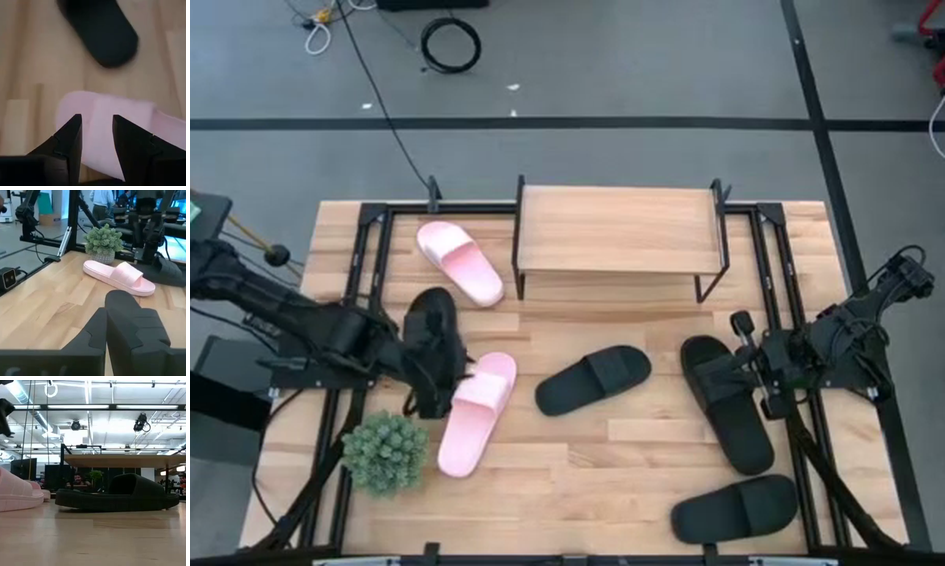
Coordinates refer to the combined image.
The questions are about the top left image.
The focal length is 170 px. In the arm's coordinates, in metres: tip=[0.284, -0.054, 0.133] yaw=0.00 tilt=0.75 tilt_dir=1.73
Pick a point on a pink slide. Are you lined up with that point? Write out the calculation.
Pink slide: at (102, 126)
Spot straight below the gripper: (103, 141)
Gap right in the picture ≈ 0.000 m
Gap up in the picture ≈ 0.017 m
Picture right, in the arm's axes = (cos(yaw), sin(yaw)) = (cos(0.00), sin(0.00)) = (1.000, 0.000)
Picture up, in the arm's axes = (-sin(yaw), cos(yaw)) = (0.000, 1.000)
Move = gap right × picture right + gap up × picture up = 0.000 × (1.000, 0.000) + 0.017 × (0.000, 1.000) = (0.000, 0.017) m
Target = tip + move = (0.284, -0.054) + (0.000, 0.017) = (0.284, -0.037) m
Distance to move = √(0.000² + 0.017²) = 0.017 m
Lined up (within 0.02 m)? 0.017 < 0.02, so yes
